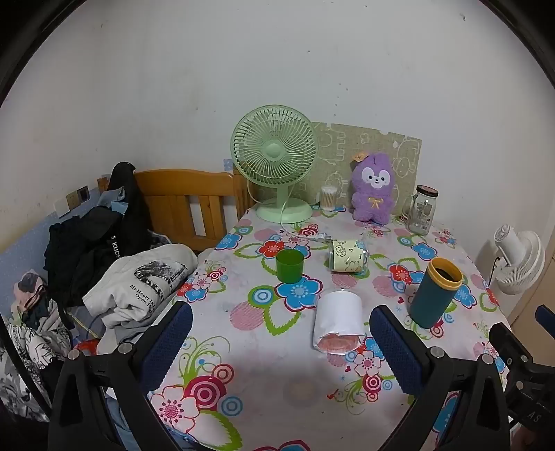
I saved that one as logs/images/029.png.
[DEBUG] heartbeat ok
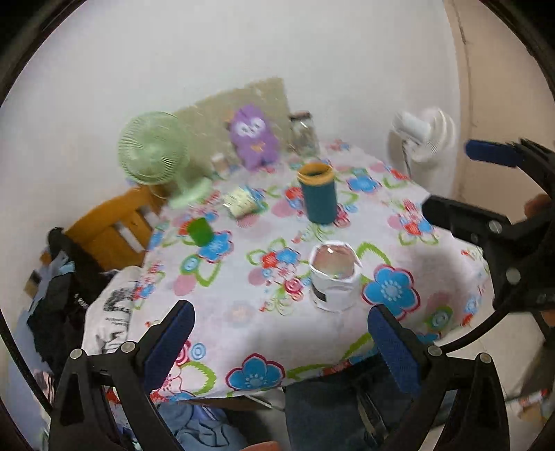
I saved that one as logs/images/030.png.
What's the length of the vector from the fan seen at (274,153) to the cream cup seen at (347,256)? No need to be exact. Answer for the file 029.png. 29 cm.
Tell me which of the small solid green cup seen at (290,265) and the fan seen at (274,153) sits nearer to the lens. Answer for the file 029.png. The small solid green cup.
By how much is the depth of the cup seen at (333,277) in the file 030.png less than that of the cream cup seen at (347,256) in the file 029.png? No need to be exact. 15 cm.
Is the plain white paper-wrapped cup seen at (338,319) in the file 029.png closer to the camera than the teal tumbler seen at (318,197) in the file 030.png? Yes.
